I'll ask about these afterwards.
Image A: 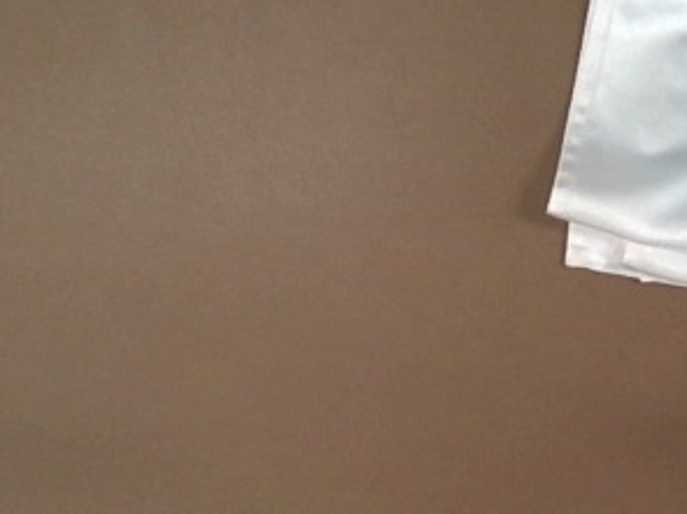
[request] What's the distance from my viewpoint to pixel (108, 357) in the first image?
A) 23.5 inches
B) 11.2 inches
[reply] A
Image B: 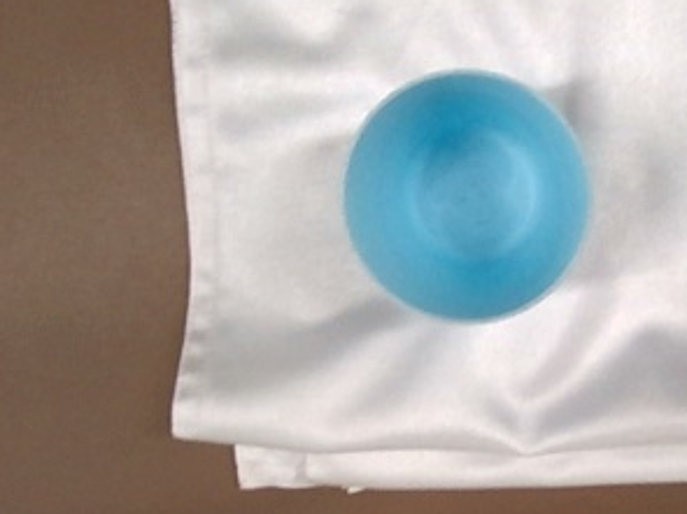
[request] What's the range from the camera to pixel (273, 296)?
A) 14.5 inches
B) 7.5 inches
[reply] A
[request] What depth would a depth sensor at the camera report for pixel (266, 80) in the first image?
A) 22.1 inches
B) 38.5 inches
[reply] A
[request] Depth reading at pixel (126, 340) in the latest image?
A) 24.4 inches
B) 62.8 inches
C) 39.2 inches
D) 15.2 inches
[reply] D
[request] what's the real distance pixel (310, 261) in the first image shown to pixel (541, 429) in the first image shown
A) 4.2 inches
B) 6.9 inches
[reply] B
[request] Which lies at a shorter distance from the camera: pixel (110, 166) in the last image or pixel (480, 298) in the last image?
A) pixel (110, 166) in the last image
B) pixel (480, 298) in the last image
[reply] B
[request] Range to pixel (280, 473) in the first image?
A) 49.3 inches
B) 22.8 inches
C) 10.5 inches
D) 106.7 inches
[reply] B
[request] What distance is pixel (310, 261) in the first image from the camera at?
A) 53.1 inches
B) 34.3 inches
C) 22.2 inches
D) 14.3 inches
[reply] C
